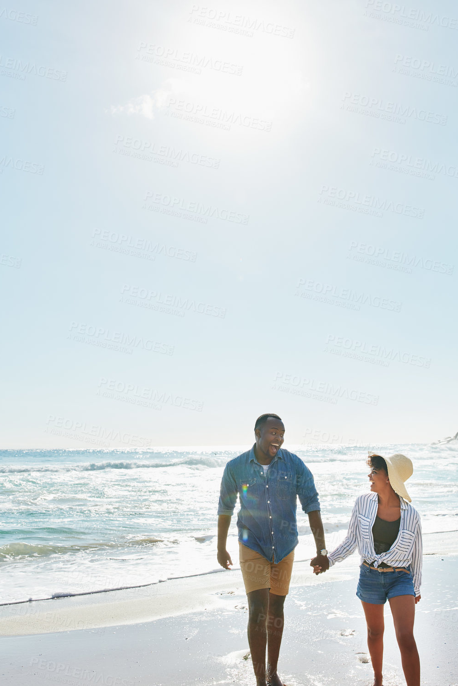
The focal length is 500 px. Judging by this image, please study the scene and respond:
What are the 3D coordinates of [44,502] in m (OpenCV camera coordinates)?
(-6.28, 5.48, 17.29)

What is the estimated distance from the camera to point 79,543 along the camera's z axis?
10334 millimetres

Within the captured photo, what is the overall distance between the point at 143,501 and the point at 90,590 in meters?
11.3

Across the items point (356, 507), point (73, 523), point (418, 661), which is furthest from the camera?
point (73, 523)

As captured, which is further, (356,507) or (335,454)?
(335,454)

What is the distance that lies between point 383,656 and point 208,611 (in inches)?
91.5

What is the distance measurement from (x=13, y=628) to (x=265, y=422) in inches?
154

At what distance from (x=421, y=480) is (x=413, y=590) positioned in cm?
2527

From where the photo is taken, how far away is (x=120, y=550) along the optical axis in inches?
382

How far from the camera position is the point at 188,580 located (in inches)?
294

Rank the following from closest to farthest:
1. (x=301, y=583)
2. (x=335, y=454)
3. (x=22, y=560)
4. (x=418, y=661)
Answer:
(x=418, y=661) → (x=301, y=583) → (x=22, y=560) → (x=335, y=454)

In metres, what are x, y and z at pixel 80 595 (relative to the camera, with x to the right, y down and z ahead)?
(-1.98, 3.38, 6.75)

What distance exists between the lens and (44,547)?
9.83 meters

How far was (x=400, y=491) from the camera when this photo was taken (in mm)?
3326

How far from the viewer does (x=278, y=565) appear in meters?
3.68

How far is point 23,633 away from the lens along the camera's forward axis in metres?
5.23

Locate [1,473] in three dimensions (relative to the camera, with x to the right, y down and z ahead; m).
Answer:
(-16.56, 9.58, 37.01)

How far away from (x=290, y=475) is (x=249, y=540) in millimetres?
561

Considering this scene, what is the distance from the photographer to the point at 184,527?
12195mm

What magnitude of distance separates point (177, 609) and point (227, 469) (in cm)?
301

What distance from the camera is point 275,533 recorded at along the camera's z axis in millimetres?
3653

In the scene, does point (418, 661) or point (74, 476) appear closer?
point (418, 661)

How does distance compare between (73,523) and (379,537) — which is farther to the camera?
(73,523)
